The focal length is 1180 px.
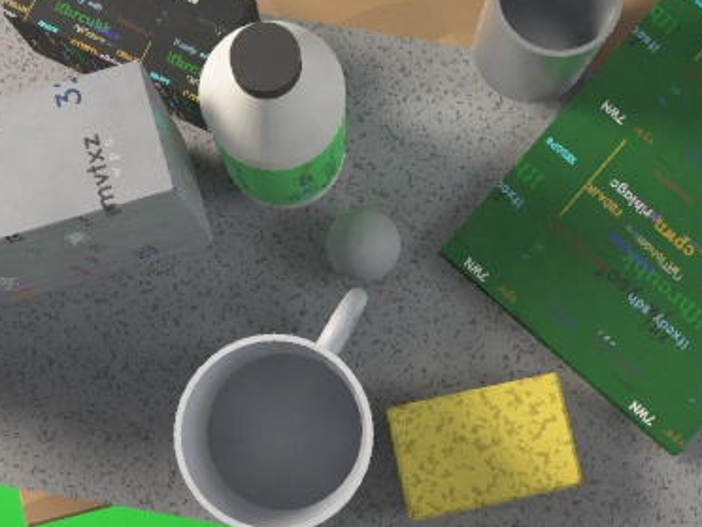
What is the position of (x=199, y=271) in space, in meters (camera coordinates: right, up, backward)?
(-0.084, -0.004, -0.655)

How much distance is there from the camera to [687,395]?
0.635 metres

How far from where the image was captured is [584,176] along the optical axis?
0.650 metres

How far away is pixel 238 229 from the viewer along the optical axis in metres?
0.658

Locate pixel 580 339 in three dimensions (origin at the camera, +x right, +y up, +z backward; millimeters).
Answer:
(123, -41, -639)

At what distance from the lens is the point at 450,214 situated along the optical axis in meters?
0.660

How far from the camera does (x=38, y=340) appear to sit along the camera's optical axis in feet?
2.129

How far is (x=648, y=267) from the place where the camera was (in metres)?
0.644

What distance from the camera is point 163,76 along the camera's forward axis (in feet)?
1.961

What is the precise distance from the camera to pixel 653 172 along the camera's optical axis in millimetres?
651

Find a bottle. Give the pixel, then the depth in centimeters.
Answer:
[276, 112], 51.5 centimeters
